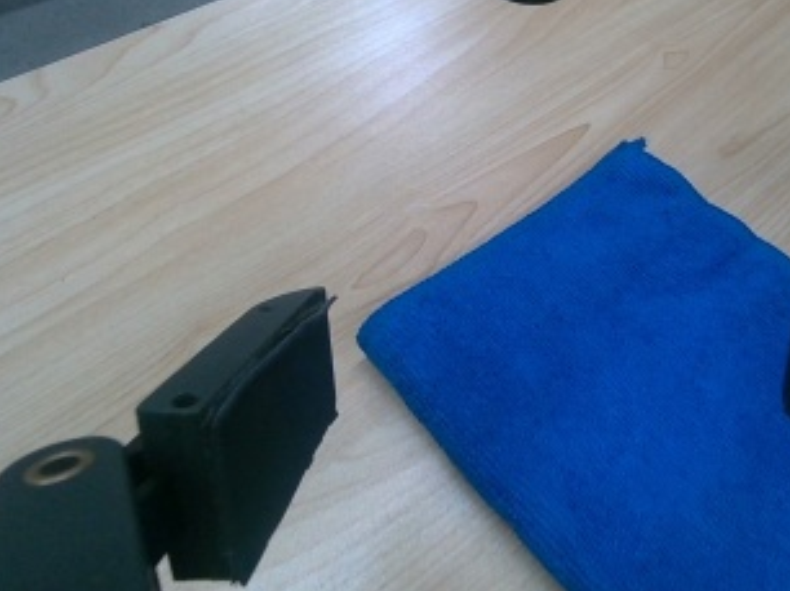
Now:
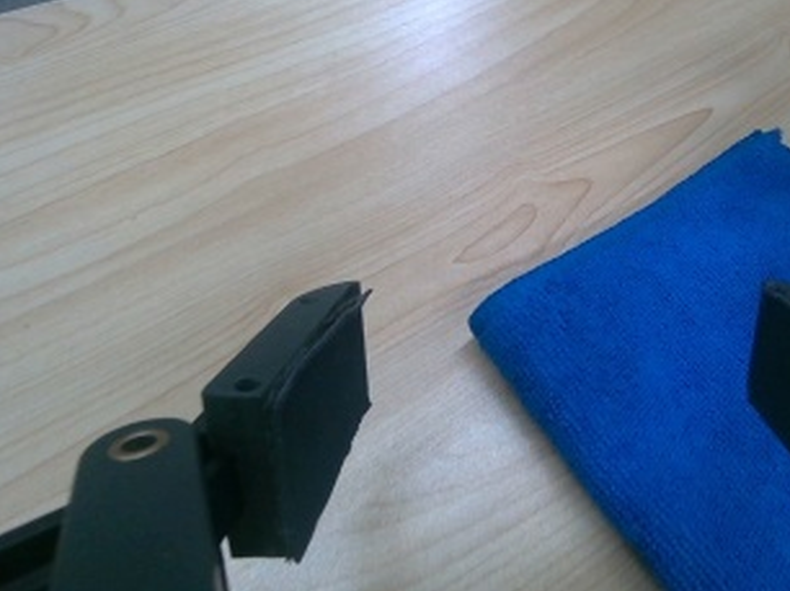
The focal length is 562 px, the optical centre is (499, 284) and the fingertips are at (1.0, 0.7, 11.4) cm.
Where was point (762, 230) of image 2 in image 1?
[625, 231]
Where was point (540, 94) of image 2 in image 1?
[431, 127]
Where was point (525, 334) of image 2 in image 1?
[401, 346]
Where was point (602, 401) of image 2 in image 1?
[470, 396]
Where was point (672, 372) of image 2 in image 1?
[542, 366]
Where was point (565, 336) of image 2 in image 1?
[436, 344]
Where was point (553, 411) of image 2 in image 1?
[427, 410]
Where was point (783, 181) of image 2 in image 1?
[645, 185]
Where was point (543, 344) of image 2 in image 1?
[416, 353]
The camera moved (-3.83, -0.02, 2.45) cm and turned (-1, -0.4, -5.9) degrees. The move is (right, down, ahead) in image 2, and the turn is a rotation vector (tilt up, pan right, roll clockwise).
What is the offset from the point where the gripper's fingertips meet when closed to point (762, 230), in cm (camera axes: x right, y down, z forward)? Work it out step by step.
Match in image 1: (625, 231)
Lens distortion: small
Corrected for the turn = (625, 231) rotated by (1, 0.4, 5.9) degrees = (635, 234)
Shift in x = 635 - 762 = -127 px
Pixels from centre = 635 - 499 = 136 px
Depth = (focal length × move right - pixels from centre × move ahead) / shift = (562 × (-3.83) - 136 × 2.45) / (-127) = (-2152.46 - 333.2) / (-127) = -2485.66 / (-127) = 19.6 cm
Right of the camera = (x - centre x) × depth / focal length = (762 - 499) × 19.6 / 562 = 9.2 cm
Down from the camera = (y - centre y) × depth / focal length = (230 - 284) × 19.6 / 562 = -1.9 cm
From the fingertips = (right, down, depth) - fingertips = (9.2, -1.9, 19.6) - (1.0, 0.7, 11.4) = (8.2, -2.6, 8.2) cm
Would the fingertips close on that exact spot? no
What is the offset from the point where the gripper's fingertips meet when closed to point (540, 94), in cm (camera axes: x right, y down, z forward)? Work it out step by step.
Match in image 1: (431, 127)
Lens distortion: small
Corrected for the turn = (431, 127) rotated by (1, 0.4, 5.9) degrees = (452, 111)
Shift in x = 452 - 540 = -88 px
Pixels from centre = 452 - 499 = -47 px
Depth = (focal length × move right - pixels from centre × move ahead) / shift = (562 × (-3.83) - (-47) × 2.45) / (-88) = (-2152.46 - (-115.15)) / (-88) = -2037.31 / (-88) = 23.2 cm
Right of the camera = (x - centre x) × depth / focal length = (540 - 499) × 23.2 / 562 = 1.7 cm
Down from the camera = (y - centre y) × depth / focal length = (94 - 284) × 23.2 / 562 = -7.8 cm
From the fingertips = (right, down, depth) - fingertips = (1.7, -7.8, 23.2) - (1.0, 0.7, 11.4) = (0.7, -8.5, 11.8) cm
Would the fingertips close on that exact spot? no
